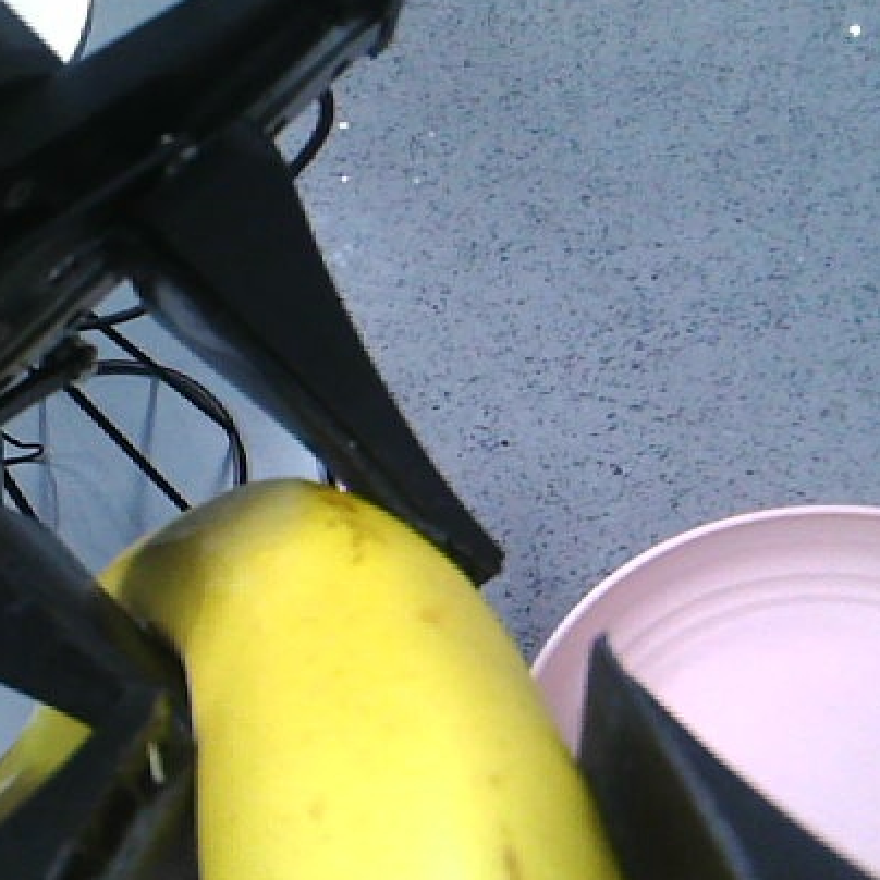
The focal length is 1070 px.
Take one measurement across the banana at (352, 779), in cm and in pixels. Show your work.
Actual size ~ 3.5 cm
Edges: (198, 824), (550, 723)
Size in the image = sqrt((550 - 198)**2 + (824 - 723)**2) = 366 px
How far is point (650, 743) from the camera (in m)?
0.095
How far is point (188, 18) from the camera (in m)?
0.155
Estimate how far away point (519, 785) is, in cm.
9.3
